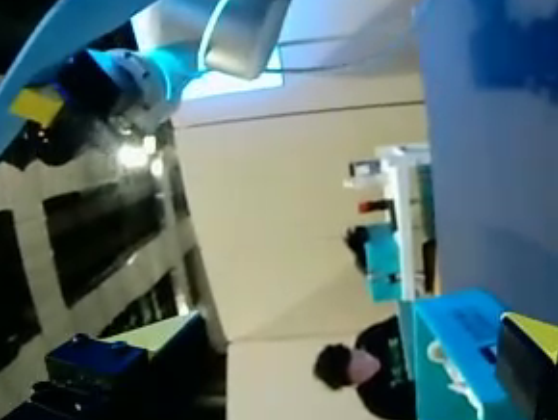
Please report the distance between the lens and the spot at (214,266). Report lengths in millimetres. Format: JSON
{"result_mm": 2752}
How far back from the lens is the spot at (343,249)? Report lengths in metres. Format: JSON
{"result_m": 2.604}
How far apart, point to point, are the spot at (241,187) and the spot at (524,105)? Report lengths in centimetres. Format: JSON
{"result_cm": 211.0}
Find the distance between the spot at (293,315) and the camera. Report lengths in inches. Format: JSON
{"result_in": 112.4}
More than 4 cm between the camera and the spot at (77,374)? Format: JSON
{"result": true}
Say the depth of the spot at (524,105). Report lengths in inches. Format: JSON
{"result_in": 18.3}
